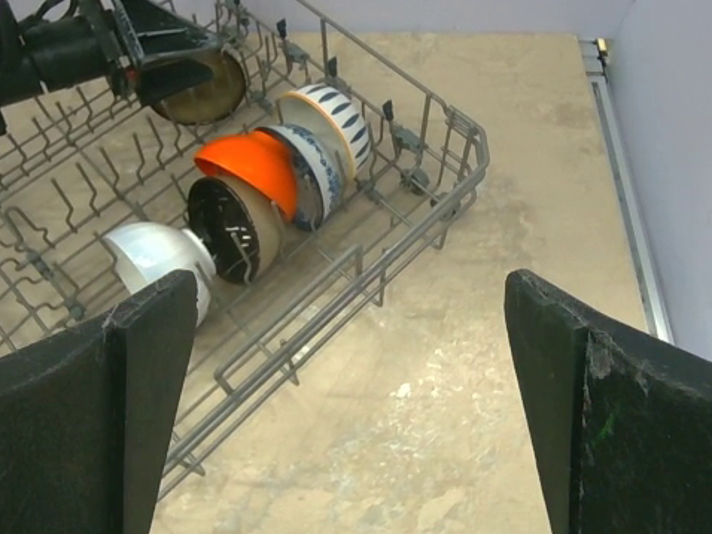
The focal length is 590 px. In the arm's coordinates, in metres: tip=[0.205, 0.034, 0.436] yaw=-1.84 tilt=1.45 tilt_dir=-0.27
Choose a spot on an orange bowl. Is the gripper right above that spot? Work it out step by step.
Orange bowl: at (256, 158)
Spot straight below the gripper: (361, 495)
Error right in the picture ≈ -0.093 m
Error up in the picture ≈ 0.268 m
Picture right, in the arm's axes = (cos(yaw), sin(yaw)) = (cos(-1.84), sin(-1.84)) = (-0.266, -0.964)
Picture up, in the arm's axes = (-sin(yaw), cos(yaw)) = (0.964, -0.266)
Move = error right * picture right + error up * picture up = -0.093 * (-0.266, -0.964) + 0.268 * (0.964, -0.266) = (0.283, 0.018) m
Goal = tip + move = (0.205, 0.034) + (0.283, 0.018) = (0.488, 0.052) m
Length of the move = sqrt(0.283^2 + 0.018^2) = 0.284 m
Lined up (within 0.02 m)? 0.284 >= 0.02, so no
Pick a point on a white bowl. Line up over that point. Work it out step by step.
White bowl: at (319, 108)
Spot straight below the gripper: (361, 495)
Error right in the picture ≈ -0.036 m
Error up in the picture ≈ 0.317 m
Picture right, in the arm's axes = (cos(yaw), sin(yaw)) = (cos(-1.84), sin(-1.84)) = (-0.266, -0.964)
Picture up, in the arm's axes = (-sin(yaw), cos(yaw)) = (0.964, -0.266)
Move = error right * picture right + error up * picture up = -0.036 * (-0.266, -0.964) + 0.317 * (0.964, -0.266) = (0.315, -0.050) m
Goal = tip + move = (0.205, 0.034) + (0.315, -0.050) = (0.520, -0.016) m
Length of the move = sqrt(0.315^2 + (-0.050)^2) = 0.319 m
Already lined up (within 0.02 m)? 0.319 >= 0.02, so no
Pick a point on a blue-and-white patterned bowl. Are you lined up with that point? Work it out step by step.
Blue-and-white patterned bowl: at (319, 175)
Spot straight below the gripper: (361, 495)
Error right in the picture ≈ -0.036 m
Error up in the picture ≈ 0.263 m
Picture right, in the arm's axes = (cos(yaw), sin(yaw)) = (cos(-1.84), sin(-1.84)) = (-0.266, -0.964)
Picture up, in the arm's axes = (-sin(yaw), cos(yaw)) = (0.964, -0.266)
Move = error right * picture right + error up * picture up = -0.036 * (-0.266, -0.964) + 0.263 * (0.964, -0.266) = (0.263, -0.035) m
Goal = tip + move = (0.205, 0.034) + (0.263, -0.035) = (0.468, -0.001) m
Length of the move = sqrt(0.263^2 + (-0.035)^2) = 0.265 m
Lined up (within 0.02 m)? 0.265 >= 0.02, so no
